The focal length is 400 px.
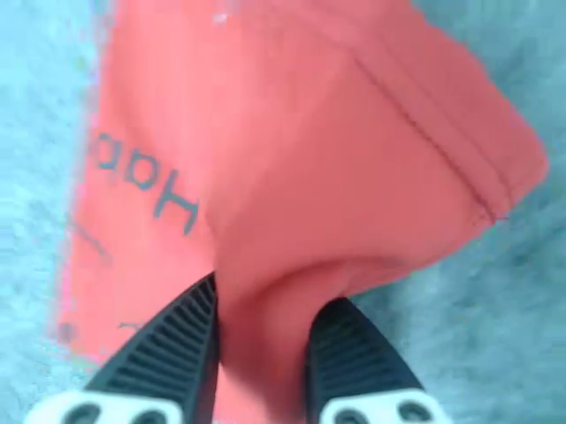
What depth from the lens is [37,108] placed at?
0.174 metres

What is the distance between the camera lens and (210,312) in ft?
0.353

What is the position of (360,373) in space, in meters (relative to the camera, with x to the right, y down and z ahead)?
(0.017, 0.035, 0.087)

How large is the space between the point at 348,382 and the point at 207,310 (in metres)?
0.043

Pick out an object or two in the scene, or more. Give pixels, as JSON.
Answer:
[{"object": "red shirt", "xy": [292, 159]}]

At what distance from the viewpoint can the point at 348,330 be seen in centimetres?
10.0

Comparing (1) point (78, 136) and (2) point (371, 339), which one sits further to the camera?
(1) point (78, 136)

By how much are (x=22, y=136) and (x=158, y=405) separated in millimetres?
156

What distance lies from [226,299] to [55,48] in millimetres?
130

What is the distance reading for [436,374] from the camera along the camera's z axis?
0.529ft

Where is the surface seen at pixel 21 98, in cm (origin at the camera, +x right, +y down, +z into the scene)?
(-11.2, -4.8, 17.5)

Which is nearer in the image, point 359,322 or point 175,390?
point 175,390

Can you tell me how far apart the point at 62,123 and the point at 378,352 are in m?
0.157

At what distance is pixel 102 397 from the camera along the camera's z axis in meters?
0.073

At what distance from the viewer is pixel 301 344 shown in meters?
0.106

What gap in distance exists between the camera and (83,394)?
0.074m

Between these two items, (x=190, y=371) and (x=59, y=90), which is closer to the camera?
(x=190, y=371)

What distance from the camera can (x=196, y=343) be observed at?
9.6 centimetres
